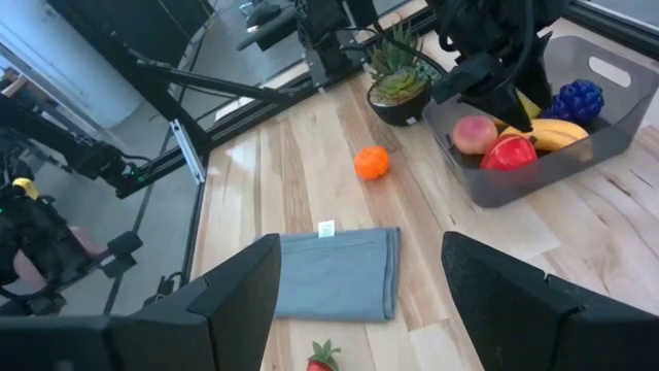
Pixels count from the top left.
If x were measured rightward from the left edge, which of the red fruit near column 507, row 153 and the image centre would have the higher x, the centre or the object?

the object

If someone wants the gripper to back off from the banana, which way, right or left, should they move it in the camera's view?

left

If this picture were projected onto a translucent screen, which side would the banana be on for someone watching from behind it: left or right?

left

